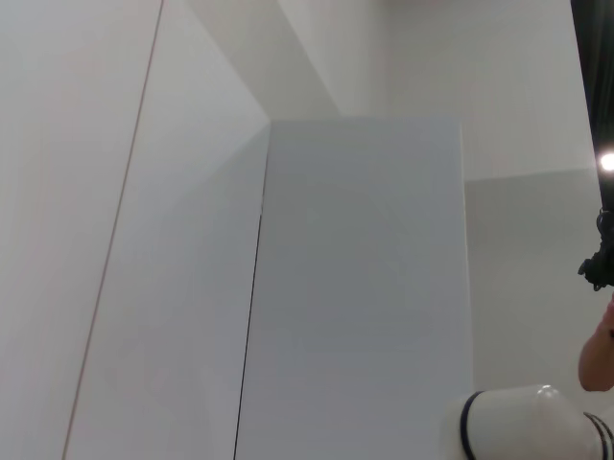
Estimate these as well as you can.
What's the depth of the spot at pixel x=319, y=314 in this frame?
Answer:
40.7 inches or so.
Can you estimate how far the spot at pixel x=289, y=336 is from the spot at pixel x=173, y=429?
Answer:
roughly 11.0 inches
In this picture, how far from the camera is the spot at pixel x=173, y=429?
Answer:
Roughly 32.3 inches from the viewpoint.
